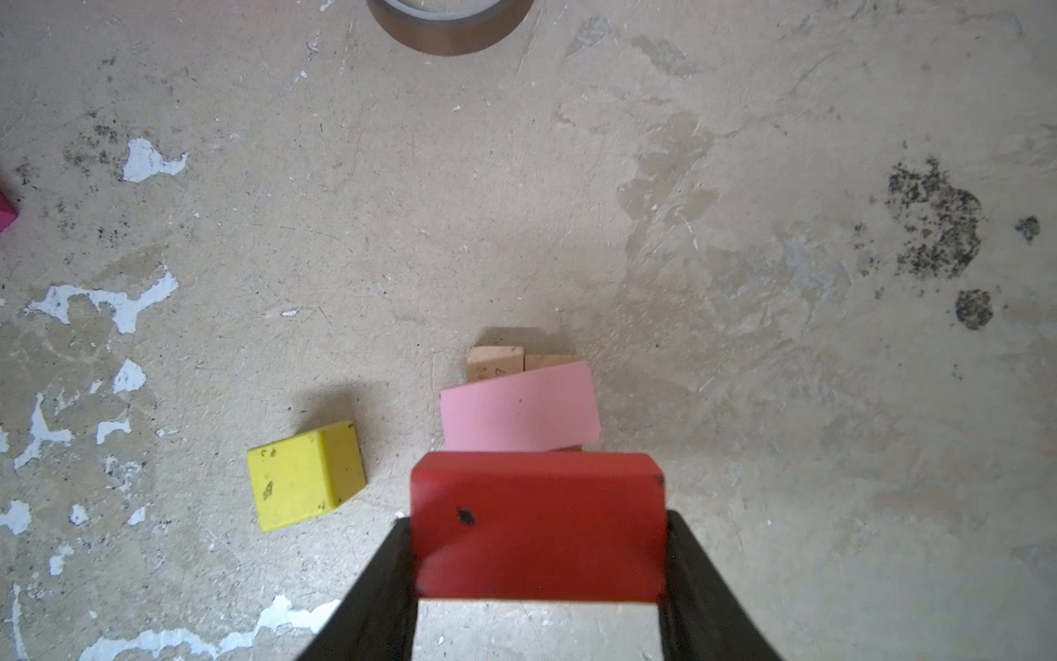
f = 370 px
In terms of distance to the camera, between the red block at (x=548, y=526) and the tape roll the larger belongs to the tape roll.
The overall length of the red block at (x=548, y=526) works out to 5.9 centimetres.
